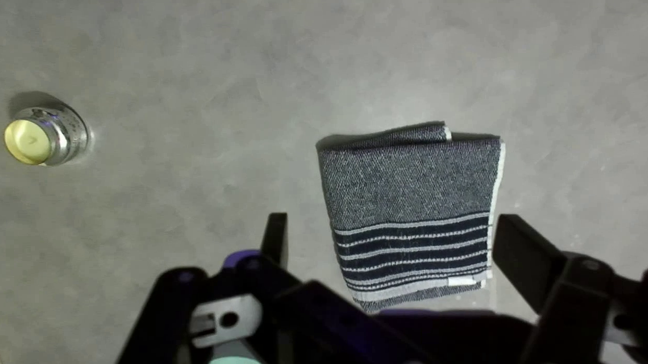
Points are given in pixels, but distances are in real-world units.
**Compute the norm of the vector from point [359, 68] to point [406, 93].**
7.1cm

**What's the 3D distance point [303, 191] to point [192, 35]?**
25.2cm

**Need depth of point [218, 200] from the camera.**
56.3cm

**From the camera's point of view, is point [85, 252] or point [359, 68] farther away?**
point [85, 252]

**Point [303, 191] is how far from the camera?**
55.5cm

**Depth of point [192, 35] from the viewer?**
48.6cm

